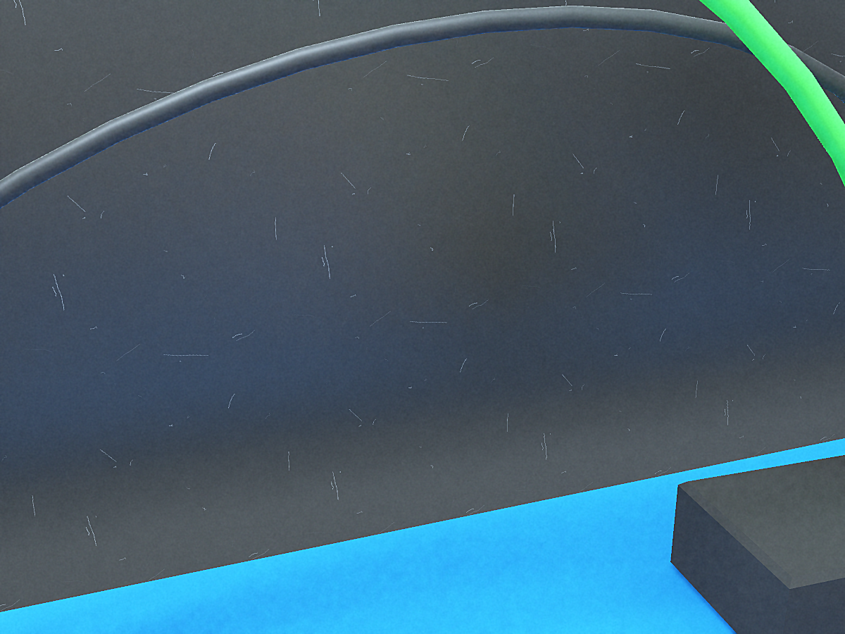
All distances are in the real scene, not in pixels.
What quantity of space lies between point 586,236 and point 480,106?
0.073 metres

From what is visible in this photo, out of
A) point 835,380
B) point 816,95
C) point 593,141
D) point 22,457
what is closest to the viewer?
point 816,95

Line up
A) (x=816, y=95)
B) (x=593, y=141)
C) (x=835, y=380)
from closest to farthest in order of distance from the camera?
(x=816, y=95), (x=593, y=141), (x=835, y=380)

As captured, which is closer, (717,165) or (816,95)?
(816,95)

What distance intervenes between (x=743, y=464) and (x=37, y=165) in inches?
11.50

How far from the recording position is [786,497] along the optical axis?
0.313m

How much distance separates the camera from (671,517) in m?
0.364

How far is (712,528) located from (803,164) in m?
0.199

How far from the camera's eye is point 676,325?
1.446 feet

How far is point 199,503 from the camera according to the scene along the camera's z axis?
1.272 feet

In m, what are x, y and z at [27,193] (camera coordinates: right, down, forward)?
(-0.128, -0.040, 0.329)

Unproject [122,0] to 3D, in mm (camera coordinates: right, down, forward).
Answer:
(-95, -100, 320)

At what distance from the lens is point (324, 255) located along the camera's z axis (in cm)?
37.3

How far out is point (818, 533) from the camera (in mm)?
294

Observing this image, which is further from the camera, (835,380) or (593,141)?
(835,380)

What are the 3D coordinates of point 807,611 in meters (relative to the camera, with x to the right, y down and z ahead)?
(0.105, 0.080, 0.277)

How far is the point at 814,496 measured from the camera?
0.313m

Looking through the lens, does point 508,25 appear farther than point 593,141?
No

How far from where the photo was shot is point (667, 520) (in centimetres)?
36.2

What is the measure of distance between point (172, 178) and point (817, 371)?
0.312 metres

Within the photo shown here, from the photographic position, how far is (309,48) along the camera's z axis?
8.83 inches

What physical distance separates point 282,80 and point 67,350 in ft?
0.391

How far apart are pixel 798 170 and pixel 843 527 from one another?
19.1 centimetres
